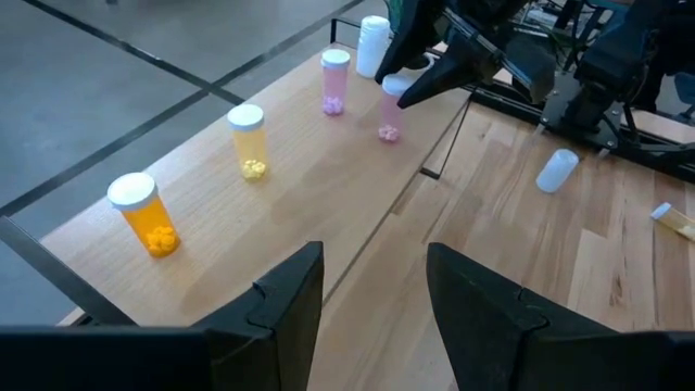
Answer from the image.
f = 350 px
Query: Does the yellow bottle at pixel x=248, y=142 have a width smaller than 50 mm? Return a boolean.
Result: True
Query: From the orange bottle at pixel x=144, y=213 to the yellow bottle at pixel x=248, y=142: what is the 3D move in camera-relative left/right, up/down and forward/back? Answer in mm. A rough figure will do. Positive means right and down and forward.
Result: 46, -52, 59
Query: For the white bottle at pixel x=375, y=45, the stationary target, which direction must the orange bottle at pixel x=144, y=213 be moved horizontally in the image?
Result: right
